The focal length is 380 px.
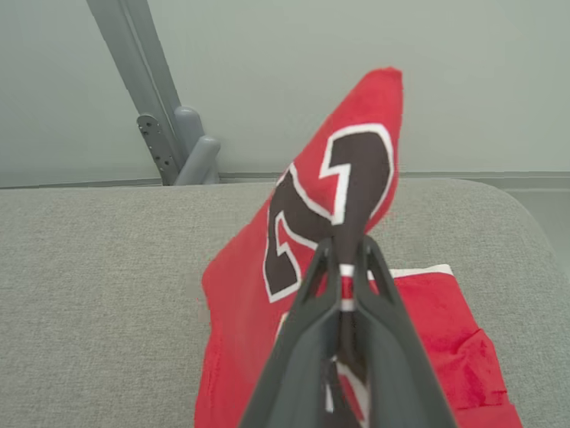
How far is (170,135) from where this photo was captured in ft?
2.360

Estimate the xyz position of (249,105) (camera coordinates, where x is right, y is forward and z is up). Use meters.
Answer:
(-0.061, 0.667, 0.189)

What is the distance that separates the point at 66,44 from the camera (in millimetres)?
578

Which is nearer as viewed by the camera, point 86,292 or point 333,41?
point 86,292

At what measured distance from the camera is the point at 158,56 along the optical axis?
0.597 m

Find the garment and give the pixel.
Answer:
(370, 106)

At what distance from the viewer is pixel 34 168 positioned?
772 millimetres

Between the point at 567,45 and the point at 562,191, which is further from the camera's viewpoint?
the point at 562,191

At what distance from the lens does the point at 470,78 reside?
616 mm

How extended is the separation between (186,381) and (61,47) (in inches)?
21.10

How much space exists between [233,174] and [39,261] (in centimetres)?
48.2

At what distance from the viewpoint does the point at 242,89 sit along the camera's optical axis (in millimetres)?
642

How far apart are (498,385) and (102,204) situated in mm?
387

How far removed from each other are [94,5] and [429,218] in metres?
0.522

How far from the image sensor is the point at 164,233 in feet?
1.202

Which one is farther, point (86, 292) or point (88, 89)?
point (88, 89)

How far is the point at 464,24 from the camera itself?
54.3 cm

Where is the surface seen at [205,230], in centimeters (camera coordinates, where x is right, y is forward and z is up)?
(-7.4, 36.7, -1.5)
